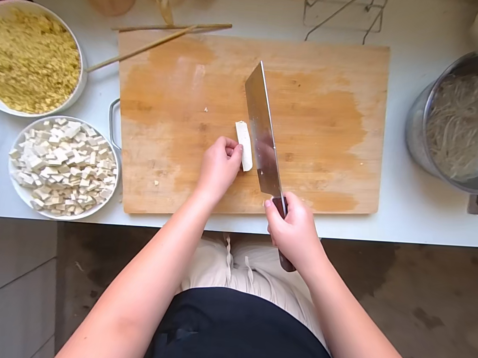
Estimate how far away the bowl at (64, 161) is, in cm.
40.6
